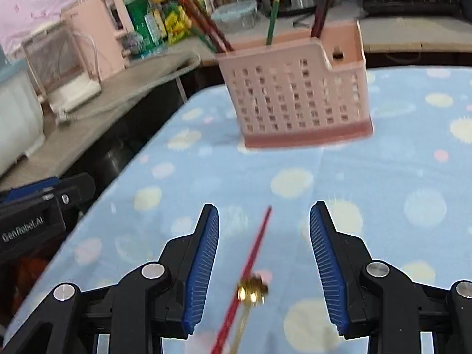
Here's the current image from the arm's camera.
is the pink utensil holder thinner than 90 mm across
No.
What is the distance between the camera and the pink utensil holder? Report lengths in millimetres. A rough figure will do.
375 mm.
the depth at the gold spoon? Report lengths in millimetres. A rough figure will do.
246 mm.
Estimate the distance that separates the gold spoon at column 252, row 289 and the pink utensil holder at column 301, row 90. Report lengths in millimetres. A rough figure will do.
240 mm.
